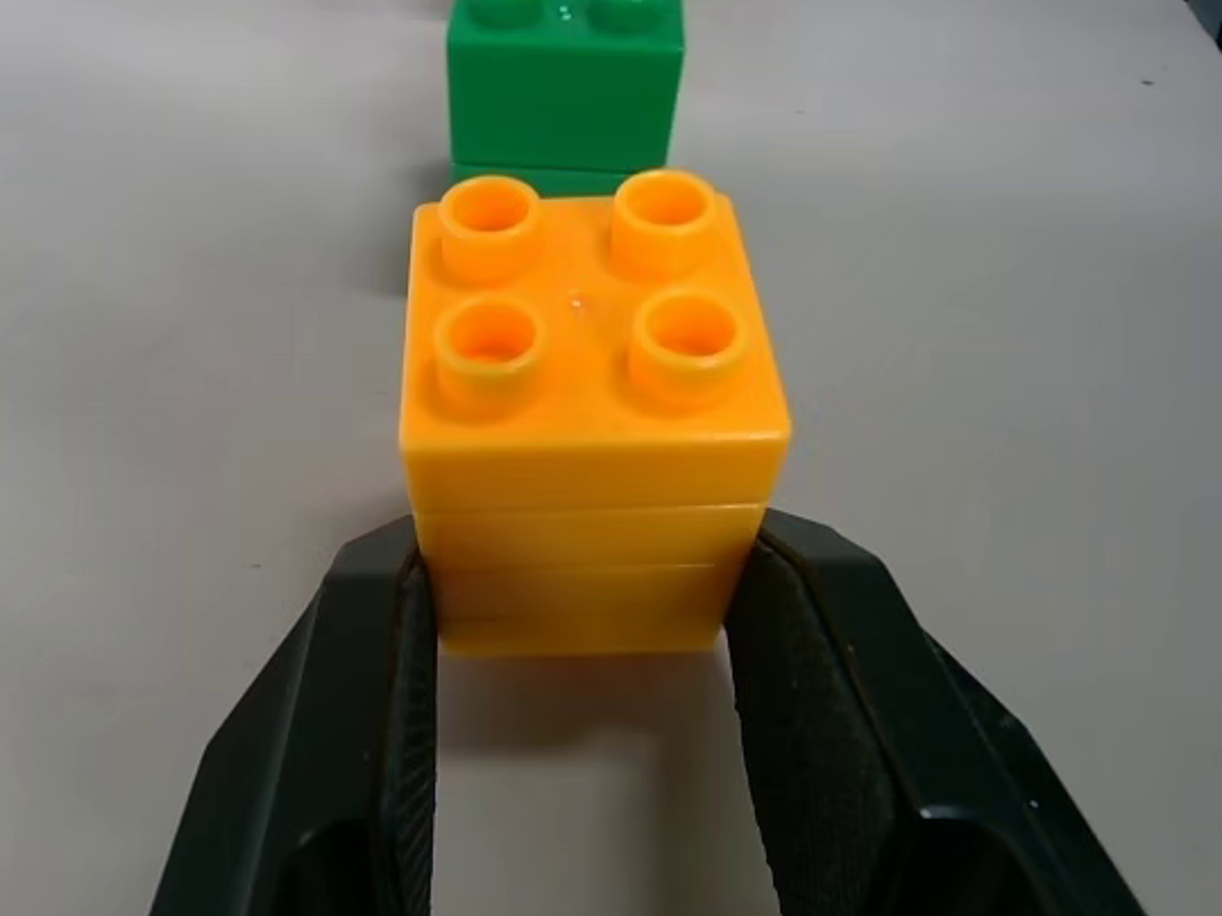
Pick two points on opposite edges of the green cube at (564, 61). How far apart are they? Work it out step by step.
True span ≈ 3.1 cm
Endpoints: (447, 61), (681, 61)
Span in the image = 681 − 447 = 234 px
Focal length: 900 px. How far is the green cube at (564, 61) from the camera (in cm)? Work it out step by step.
Depth = focal length × true span / span in the image = 900 × 3.1 / 234 = 11.9 cm
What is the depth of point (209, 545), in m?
0.11
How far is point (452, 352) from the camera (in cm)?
7.6
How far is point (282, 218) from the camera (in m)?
0.15
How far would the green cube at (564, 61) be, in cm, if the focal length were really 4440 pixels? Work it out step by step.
Depth = focal length × true span / span in the image = 4440 × 3.1 / 234 = 58.8 cm
